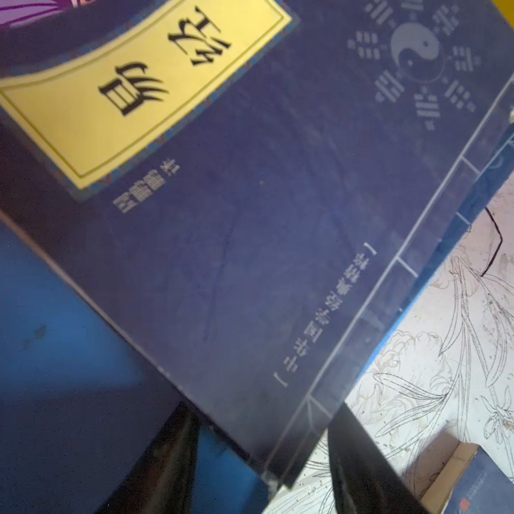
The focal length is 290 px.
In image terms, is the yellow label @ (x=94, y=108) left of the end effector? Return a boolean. true
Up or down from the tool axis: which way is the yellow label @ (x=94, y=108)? up
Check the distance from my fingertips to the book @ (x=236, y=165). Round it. 8 cm
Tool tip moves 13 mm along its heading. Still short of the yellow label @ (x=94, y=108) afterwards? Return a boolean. true
